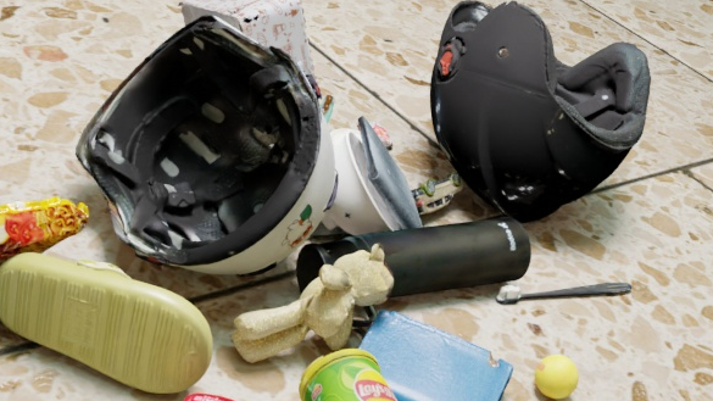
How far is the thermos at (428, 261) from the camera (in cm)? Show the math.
Edges: (295, 277), (531, 246)
Real size across the view ≈ 23.6 cm
Size in pixels = √((531 - 295)² + (277 - 246)²) = 238 px
Focal length ≈ 1120 px
Distance from the camera = focal length × real size / size in pixels = 1120 × 23.6 / 238 = 111.1 cm
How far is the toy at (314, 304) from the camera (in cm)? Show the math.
Edges: (242, 358), (390, 270)
Real size across the view ≈ 15.2 cm
Size in pixels = √((390 - 242)² + (358 - 270)²) = 172 px
Distance from the camera = focal length × real size / size in pixels = 1120 × 15.2 / 172 = 99.0 cm
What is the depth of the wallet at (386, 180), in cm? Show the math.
Edges: (362, 116), (405, 229)
Real size across the view ≈ 12.7 cm
Size in pixels = √((405 - 362)² + (229 - 116)²) = 121 px
Distance from the camera = focal length × real size / size in pixels = 1120 × 12.7 / 121 = 117.6 cm
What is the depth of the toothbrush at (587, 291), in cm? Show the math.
Edges: (497, 294), (631, 292)
Real size across the view ≈ 14.2 cm
Size in pixels = √((631 - 497)² + (294 - 292)²) = 134 px
Distance from the camera = focal length × real size / size in pixels = 1120 × 14.2 / 134 = 118.7 cm
